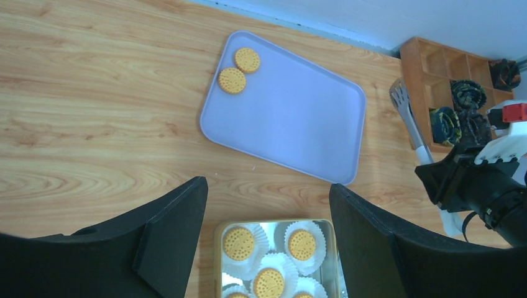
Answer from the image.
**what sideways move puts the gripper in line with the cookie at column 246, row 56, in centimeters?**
left 5 centimetres

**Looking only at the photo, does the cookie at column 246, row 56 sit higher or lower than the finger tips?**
higher

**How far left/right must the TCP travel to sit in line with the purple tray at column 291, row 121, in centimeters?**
right 4 centimetres

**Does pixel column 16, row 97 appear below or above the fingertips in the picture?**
above

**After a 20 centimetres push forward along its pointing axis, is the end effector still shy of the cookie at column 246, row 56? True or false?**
true

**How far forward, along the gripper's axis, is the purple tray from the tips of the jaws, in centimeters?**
~28 centimetres

